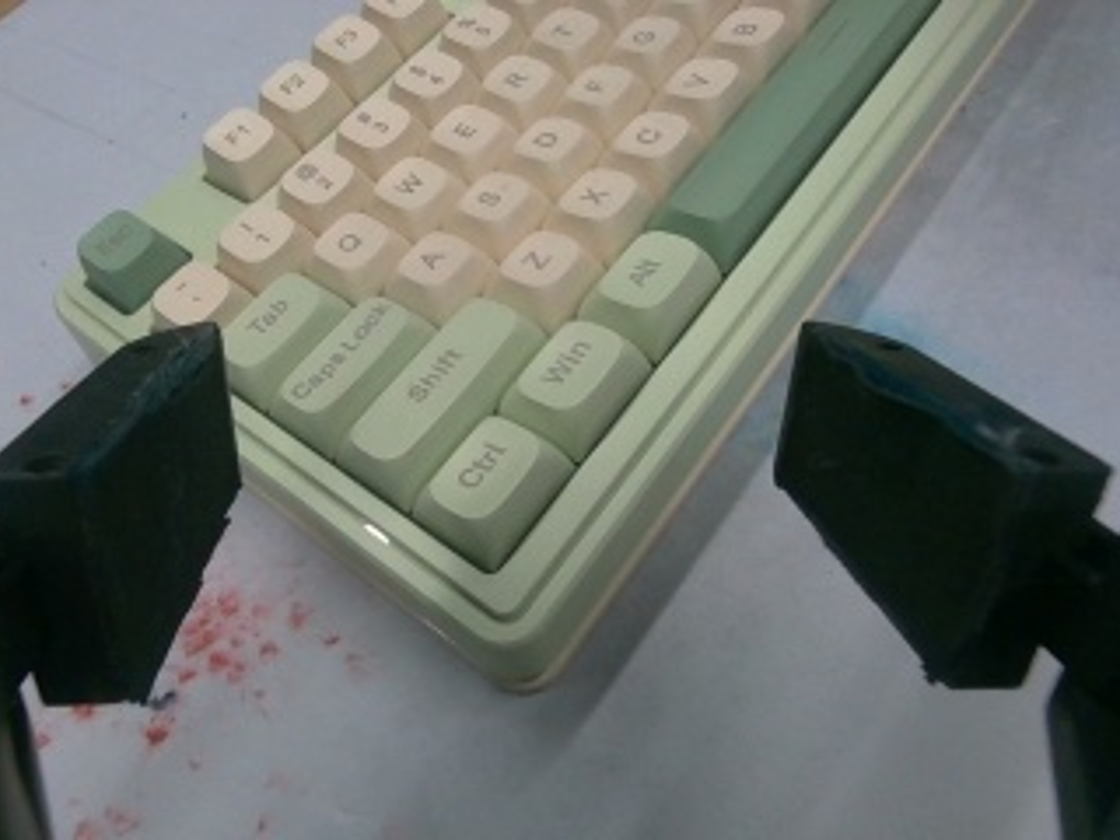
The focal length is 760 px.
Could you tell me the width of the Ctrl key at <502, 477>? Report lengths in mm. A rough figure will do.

22 mm

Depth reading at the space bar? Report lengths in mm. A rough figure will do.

143 mm

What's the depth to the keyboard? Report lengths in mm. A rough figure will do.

150 mm

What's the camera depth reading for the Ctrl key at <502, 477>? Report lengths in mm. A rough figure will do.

120 mm

